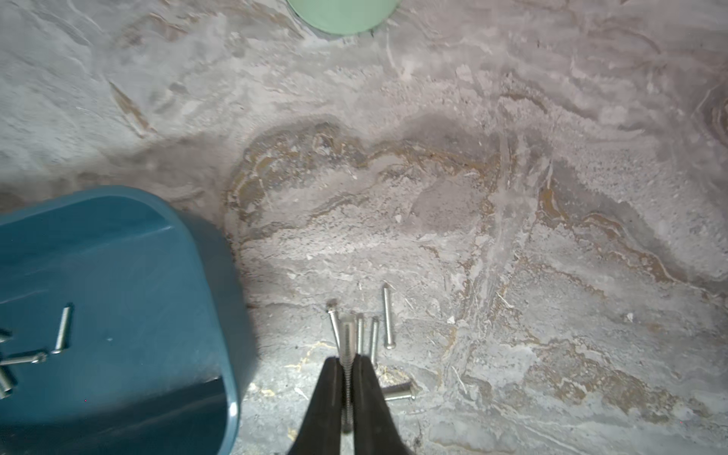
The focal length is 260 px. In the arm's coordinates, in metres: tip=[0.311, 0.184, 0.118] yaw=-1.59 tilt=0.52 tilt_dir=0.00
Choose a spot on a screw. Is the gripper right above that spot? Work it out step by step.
Screw: at (390, 343)
Where the gripper would land: (353, 300)
Gap right in the image ≈ 0.030 m
Gap up in the image ≈ -0.030 m
Image right, in the arm's axes = (cos(yaw), sin(yaw)) = (cos(-1.59), sin(-1.59)) = (-0.019, -1.000)
Image up, in the arm's axes = (-sin(yaw), cos(yaw)) = (1.000, -0.019)
Move = gap right * image right + gap up * image up = 0.030 * (-0.019, -1.000) + (-0.030) * (1.000, -0.019) = (-0.031, -0.029) m
Goal = tip + move = (0.311, 0.184) + (-0.031, -0.029) = (0.280, 0.155) m
Distance to move = sqrt((-0.031)^2 + (-0.029)^2) = 0.042 m
Lined up (within 0.02 m)? 0.042 >= 0.02, so no
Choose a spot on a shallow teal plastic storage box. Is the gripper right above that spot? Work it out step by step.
Shallow teal plastic storage box: at (142, 389)
Where the gripper would land: (353, 300)
Gap right in the image ≈ -0.167 m
Gap up in the image ≈ -0.066 m
Image right, in the arm's axes = (cos(yaw), sin(yaw)) = (cos(-1.59), sin(-1.59)) = (-0.019, -1.000)
Image up, in the arm's axes = (-sin(yaw), cos(yaw)) = (1.000, -0.019)
Move = gap right * image right + gap up * image up = -0.167 * (-0.019, -1.000) + (-0.066) * (1.000, -0.019) = (-0.063, 0.168) m
Goal = tip + move = (0.311, 0.184) + (-0.063, 0.168) = (0.248, 0.352) m
Distance to move = sqrt((-0.063)^2 + 0.168^2) = 0.179 m
Lined up (within 0.02 m)? 0.179 >= 0.02, so no
